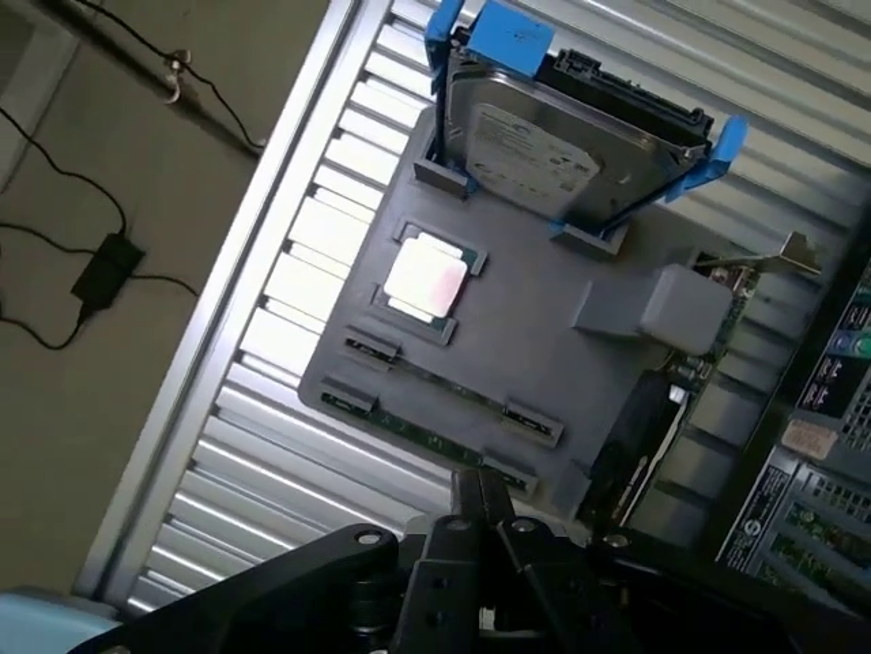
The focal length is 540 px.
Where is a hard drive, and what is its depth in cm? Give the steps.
Pixel: (573, 143)
Edges: (446, 80), (667, 184)
Apparent size = √((667 − 446)² + (184 − 80)²) = 244 px
Actual size ≈ 9.9 cm
Depth = focal length × actual size ÷ apparent size = 540 × 9.9 ÷ 244 = 21.9 cm
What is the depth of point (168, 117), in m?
1.20
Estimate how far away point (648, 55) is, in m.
0.34
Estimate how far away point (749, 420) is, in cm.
34.8
